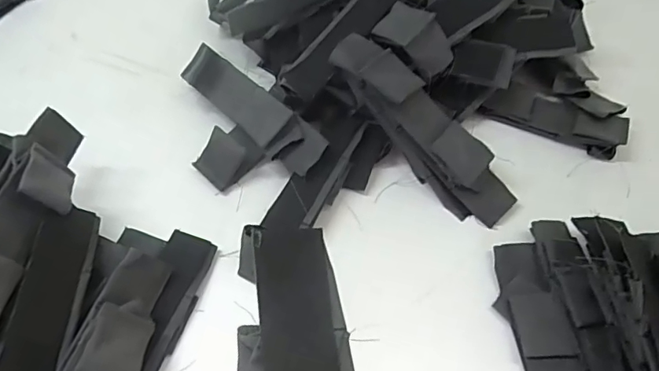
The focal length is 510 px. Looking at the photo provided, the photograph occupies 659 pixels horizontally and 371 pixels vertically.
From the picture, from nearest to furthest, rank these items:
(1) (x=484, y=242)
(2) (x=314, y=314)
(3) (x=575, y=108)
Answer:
(2) (x=314, y=314) < (1) (x=484, y=242) < (3) (x=575, y=108)

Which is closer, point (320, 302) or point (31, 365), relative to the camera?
point (320, 302)

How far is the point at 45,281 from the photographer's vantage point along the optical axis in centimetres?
39.6

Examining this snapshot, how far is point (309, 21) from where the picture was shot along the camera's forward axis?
56.8cm

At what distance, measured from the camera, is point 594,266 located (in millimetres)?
438

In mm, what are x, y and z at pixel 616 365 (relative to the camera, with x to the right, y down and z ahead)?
(233, 146, 411)

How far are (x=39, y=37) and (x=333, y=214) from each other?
1.439ft

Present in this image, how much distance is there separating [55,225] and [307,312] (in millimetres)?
275

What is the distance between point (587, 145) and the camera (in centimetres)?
53.9

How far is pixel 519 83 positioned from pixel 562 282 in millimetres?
241

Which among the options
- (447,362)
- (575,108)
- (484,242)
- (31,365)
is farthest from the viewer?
(575,108)

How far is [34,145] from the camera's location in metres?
0.424

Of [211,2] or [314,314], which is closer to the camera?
[314,314]

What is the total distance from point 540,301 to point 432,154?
0.532 feet

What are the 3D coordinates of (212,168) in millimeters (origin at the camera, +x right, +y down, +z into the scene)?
(-117, -17, 510)

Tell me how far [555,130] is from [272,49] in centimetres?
32.1

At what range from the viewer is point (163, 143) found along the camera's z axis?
54.3cm

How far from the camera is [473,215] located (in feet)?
1.646

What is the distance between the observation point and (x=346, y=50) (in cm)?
50.3

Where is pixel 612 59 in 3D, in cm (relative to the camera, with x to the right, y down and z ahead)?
(37.9, -16.9, 68.1)

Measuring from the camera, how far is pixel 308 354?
0.786 feet

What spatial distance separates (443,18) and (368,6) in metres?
0.079

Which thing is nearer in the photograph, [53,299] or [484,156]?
[53,299]
